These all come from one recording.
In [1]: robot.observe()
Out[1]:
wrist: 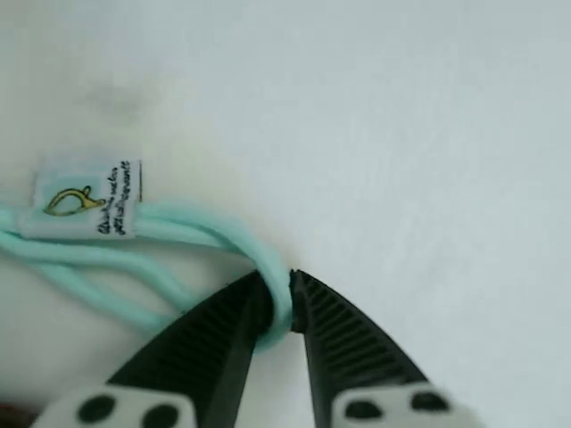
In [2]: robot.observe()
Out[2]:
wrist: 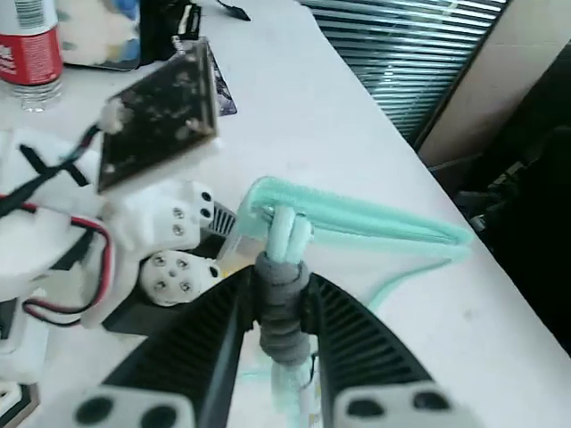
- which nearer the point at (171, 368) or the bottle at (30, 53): the point at (171, 368)
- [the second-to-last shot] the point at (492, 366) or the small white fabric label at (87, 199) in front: the small white fabric label at (87, 199)
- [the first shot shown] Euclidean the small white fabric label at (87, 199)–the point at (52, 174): 16 millimetres
